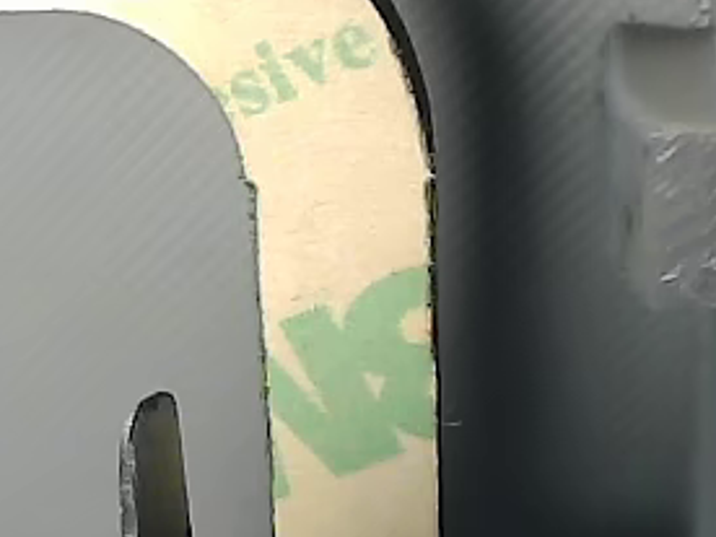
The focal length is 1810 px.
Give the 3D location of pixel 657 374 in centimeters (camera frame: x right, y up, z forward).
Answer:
(2.3, -0.8, 13.5)

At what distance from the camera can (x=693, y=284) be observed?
10.9 centimetres

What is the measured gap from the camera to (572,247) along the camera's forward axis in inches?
5.18

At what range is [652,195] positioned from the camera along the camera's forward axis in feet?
0.352

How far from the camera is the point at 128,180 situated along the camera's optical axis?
13.8 centimetres

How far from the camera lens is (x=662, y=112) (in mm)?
107

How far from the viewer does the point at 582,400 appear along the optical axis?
0.137 meters

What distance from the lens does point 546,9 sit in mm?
125

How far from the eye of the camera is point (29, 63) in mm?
134

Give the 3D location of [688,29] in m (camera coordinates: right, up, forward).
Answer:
(0.023, 0.017, 0.123)

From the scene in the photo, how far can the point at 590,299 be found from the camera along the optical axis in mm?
133
